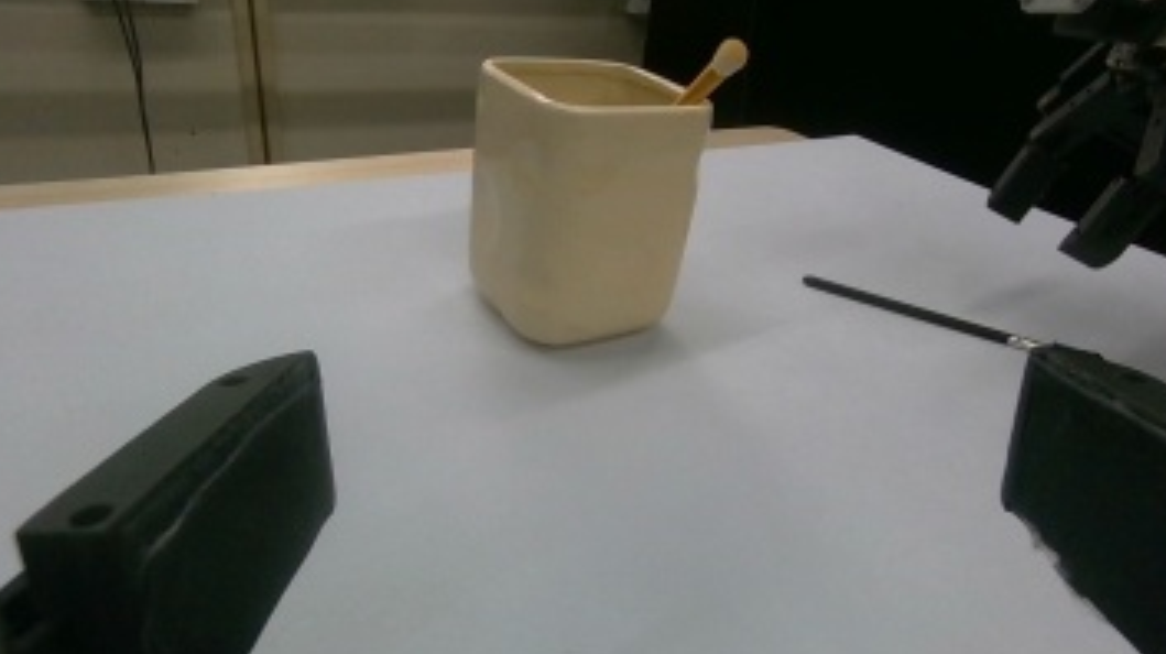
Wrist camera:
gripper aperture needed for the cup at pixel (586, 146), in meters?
The estimated width of the cup at pixel (586, 146) is 0.096 meters.
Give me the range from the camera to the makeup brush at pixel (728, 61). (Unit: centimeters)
The camera is separated from the makeup brush at pixel (728, 61) by 28.6 centimeters.
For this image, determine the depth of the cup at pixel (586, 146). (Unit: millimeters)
Seen from the camera, the cup at pixel (586, 146) lies at a depth of 268 millimeters.
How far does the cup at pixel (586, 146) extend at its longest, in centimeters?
Tip to tip, the cup at pixel (586, 146) measures about 13.5 centimeters.
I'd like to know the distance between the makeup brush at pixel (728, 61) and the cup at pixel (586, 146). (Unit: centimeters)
The distance separating the makeup brush at pixel (728, 61) and the cup at pixel (586, 146) is roughly 7.1 centimeters.
